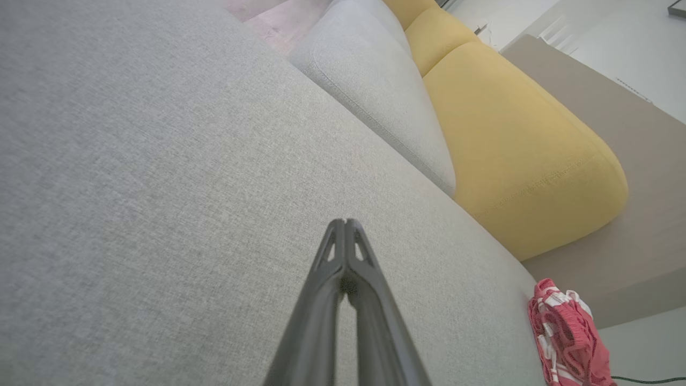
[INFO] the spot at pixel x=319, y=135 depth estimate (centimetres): 30.4
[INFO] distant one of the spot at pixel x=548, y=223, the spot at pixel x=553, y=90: spot at pixel x=553, y=90
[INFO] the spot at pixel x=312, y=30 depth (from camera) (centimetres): 82.6
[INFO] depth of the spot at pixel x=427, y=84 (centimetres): 142.4
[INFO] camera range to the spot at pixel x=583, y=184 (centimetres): 61.3
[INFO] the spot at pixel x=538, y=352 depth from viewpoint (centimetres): 38.3
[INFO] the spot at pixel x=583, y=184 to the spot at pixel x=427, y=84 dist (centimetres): 99.4
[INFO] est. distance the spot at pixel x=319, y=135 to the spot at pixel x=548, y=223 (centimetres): 71.6
